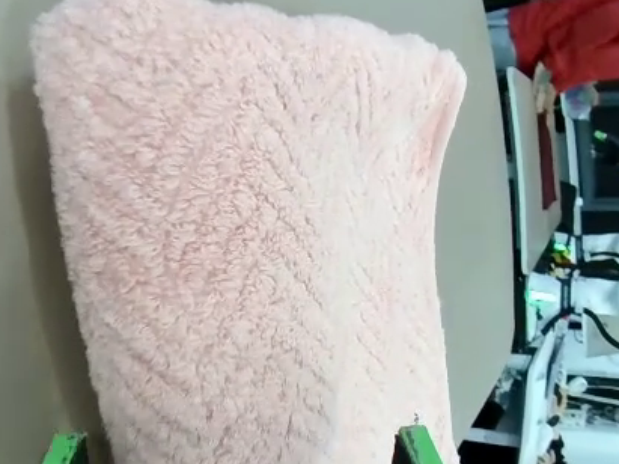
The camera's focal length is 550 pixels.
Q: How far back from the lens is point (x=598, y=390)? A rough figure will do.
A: 375 cm
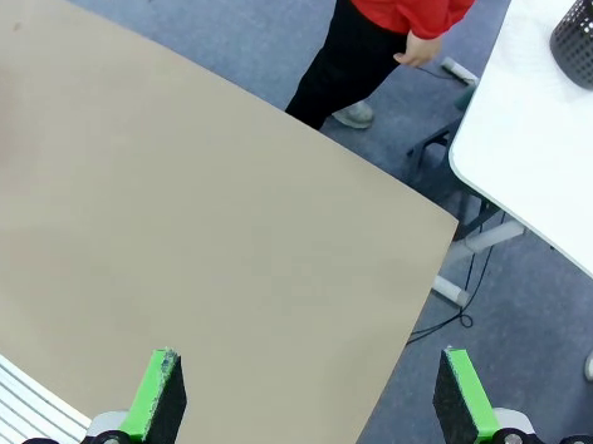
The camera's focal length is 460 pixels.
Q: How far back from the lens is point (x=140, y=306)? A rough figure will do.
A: 66 cm
